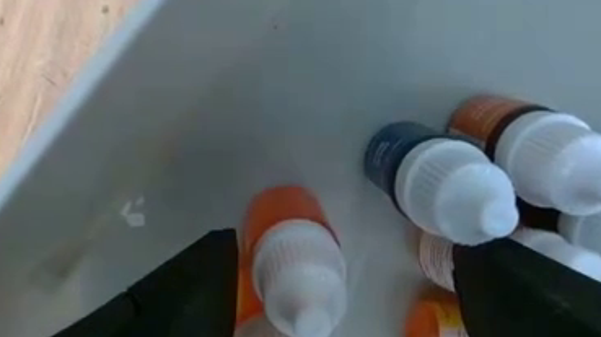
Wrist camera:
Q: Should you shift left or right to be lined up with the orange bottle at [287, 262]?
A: Left
